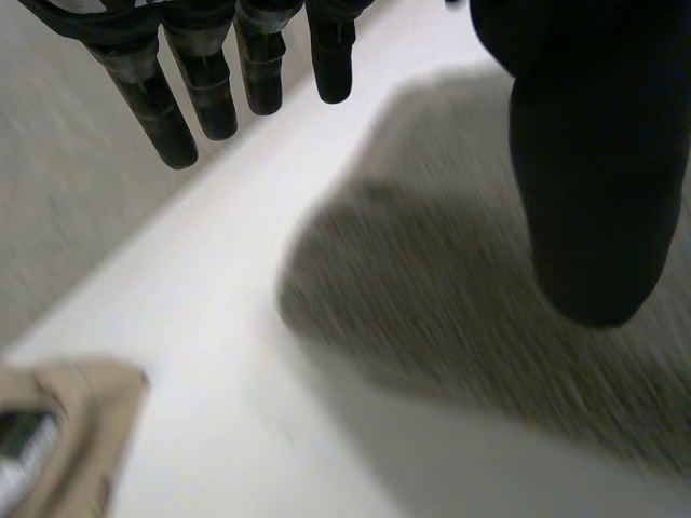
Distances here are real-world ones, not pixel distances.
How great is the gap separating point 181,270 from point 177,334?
0.329 ft

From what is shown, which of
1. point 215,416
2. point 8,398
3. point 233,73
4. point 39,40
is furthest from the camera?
point 233,73

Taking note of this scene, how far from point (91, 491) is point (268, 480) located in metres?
0.12

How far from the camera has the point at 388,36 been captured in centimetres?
58.8

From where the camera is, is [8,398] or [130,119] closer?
[8,398]

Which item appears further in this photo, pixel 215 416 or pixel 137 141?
pixel 137 141

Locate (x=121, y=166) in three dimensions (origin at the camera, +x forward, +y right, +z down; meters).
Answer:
(0.591, -0.316, -0.135)

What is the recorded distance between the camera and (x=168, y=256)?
459mm

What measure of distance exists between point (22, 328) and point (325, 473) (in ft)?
1.92

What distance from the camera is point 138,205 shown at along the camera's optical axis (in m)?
0.62

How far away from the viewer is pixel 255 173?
491mm

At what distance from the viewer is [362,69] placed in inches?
21.41

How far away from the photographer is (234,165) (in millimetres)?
568

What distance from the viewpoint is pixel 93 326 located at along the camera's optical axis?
0.44 meters

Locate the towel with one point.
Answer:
[455, 291]

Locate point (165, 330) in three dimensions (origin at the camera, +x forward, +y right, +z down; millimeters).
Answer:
(339, -145, 55)

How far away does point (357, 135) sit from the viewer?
0.40 metres

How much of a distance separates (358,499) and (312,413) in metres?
0.05
